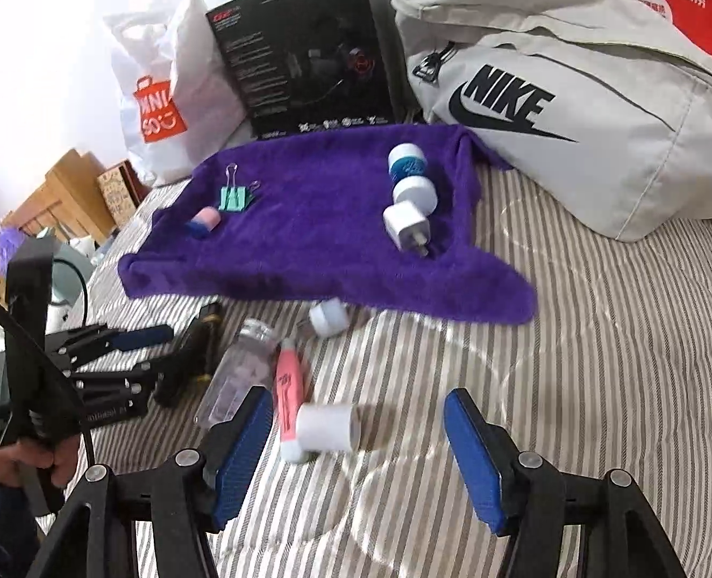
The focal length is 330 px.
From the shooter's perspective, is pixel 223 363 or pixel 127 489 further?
pixel 223 363

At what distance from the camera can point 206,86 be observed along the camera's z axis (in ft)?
1.157

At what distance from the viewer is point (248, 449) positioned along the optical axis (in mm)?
87

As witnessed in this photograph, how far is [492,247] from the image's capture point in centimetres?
24.5

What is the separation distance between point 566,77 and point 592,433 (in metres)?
0.251

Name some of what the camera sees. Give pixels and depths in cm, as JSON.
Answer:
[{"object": "striped bedspread", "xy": [621, 373], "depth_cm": 15.9}, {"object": "white roll", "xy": [328, 427], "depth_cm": 16.5}]

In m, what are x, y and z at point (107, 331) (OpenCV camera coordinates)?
(-0.208, 0.032, 0.218)

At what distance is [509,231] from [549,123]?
0.099m

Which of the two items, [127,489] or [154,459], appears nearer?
[127,489]

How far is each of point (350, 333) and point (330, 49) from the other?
1.087 feet

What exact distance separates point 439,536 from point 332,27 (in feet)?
1.534

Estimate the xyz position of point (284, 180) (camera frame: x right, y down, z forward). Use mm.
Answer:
(-84, -127, 367)

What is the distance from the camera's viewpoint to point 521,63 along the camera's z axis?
8.16 inches

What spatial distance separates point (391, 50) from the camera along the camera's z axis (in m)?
0.319

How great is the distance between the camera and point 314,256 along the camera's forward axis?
0.276 meters

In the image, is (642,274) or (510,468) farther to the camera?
(642,274)

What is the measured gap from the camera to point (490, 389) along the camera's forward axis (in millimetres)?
181

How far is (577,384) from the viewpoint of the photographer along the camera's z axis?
16.6cm
